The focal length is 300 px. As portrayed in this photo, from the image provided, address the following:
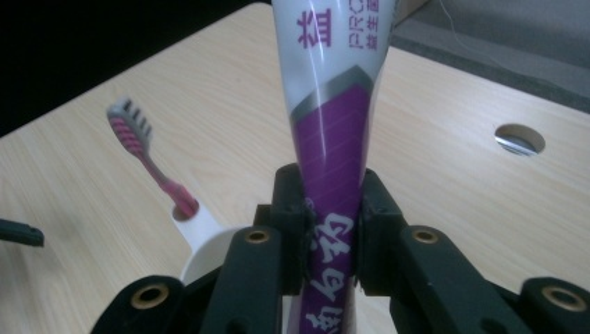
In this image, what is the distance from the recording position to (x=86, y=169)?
1.241ft

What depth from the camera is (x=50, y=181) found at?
0.371 metres

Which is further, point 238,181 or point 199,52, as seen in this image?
point 199,52

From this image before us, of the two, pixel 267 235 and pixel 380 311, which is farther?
pixel 380 311

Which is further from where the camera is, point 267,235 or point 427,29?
point 427,29

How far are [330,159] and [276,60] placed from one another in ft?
1.455

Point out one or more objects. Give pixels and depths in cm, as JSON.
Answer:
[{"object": "pink toothbrush", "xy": [131, 134], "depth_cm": 15.1}]

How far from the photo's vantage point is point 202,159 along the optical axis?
0.370 meters

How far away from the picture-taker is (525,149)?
0.338 metres

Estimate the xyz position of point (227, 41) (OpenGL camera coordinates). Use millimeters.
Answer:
(-119, 223, -536)

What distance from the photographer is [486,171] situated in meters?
0.321

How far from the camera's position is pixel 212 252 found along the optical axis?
20.0cm

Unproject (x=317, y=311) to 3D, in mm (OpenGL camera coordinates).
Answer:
(7, -40, -83)

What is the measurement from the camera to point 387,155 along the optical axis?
346 millimetres

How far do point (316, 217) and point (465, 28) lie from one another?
6.918ft

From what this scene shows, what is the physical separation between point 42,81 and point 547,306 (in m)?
0.684

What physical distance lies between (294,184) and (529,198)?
314 millimetres

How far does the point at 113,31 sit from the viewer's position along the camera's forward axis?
21.70 inches
